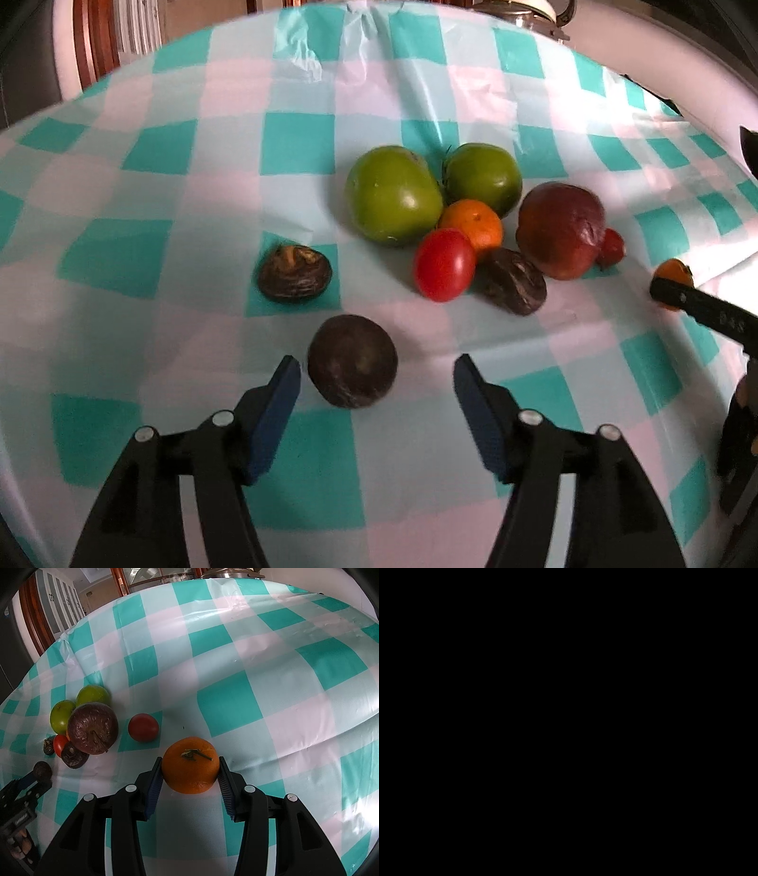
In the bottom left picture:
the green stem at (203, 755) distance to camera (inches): 4
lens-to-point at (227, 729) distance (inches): 5
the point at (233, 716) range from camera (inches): 5
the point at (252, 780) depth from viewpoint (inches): 4
